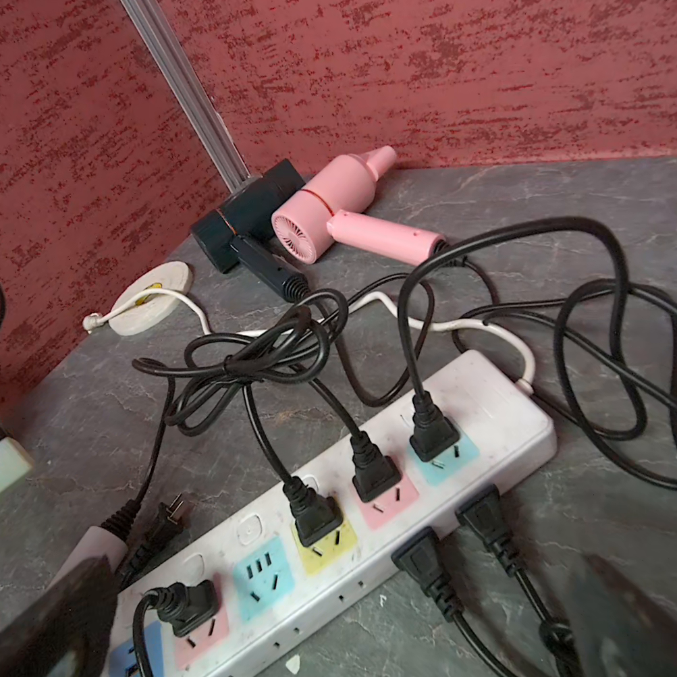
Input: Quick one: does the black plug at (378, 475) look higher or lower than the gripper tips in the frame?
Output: In the frame, the black plug at (378, 475) appears higher than the gripper tips.
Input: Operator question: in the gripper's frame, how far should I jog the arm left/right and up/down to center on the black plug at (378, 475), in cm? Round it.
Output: The gripper should go 2 cm right and 10 cm down.
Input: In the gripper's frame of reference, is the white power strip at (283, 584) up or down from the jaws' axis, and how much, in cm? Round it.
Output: Move the gripper 15 cm down.
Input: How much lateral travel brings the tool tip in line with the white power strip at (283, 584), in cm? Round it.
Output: I'd say 3 cm left.
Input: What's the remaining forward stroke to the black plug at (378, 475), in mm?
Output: That'd be 141 mm.
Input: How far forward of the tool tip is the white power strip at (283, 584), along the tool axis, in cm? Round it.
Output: That'd be 11 cm.
